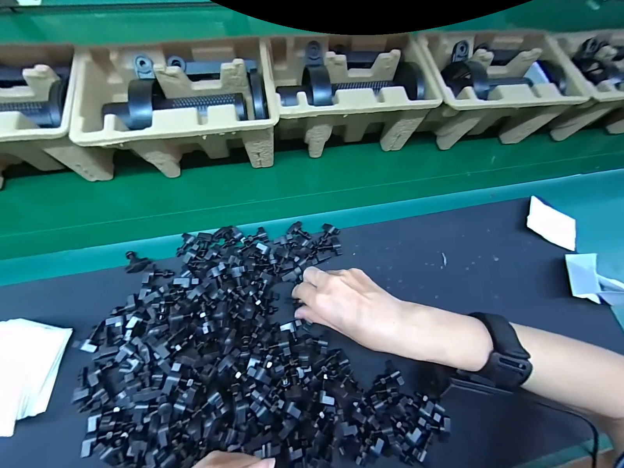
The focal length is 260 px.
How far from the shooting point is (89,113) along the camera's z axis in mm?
303

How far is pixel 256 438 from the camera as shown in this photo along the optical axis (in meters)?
0.252

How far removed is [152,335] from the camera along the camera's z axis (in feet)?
0.872

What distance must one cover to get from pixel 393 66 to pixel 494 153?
240 mm

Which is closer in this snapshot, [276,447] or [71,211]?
[276,447]

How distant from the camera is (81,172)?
0.355 metres

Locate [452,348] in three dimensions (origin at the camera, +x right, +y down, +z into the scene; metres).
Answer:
(0.122, 0.099, 0.228)

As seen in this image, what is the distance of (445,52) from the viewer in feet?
1.303

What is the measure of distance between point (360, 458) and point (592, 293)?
36.8cm

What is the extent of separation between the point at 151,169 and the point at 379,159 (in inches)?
14.28

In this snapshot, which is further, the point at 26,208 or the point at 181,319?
the point at 26,208

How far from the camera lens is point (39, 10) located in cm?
49.9

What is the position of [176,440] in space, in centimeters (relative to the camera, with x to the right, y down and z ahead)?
(-12.8, 19.5, 24.9)

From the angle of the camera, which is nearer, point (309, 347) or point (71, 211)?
point (309, 347)

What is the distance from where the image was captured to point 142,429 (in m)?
0.263

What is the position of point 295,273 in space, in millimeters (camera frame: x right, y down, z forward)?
(-20, 49, 327)

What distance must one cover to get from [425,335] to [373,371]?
11.0 centimetres

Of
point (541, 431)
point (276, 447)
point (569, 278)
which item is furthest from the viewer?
point (569, 278)

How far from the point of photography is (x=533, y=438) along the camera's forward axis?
12.78 inches

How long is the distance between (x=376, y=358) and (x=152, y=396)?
242 mm

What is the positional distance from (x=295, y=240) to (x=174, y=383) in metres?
0.202

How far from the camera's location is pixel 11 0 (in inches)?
18.94

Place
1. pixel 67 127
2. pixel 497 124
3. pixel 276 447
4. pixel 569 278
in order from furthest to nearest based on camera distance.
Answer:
pixel 497 124 → pixel 569 278 → pixel 67 127 → pixel 276 447
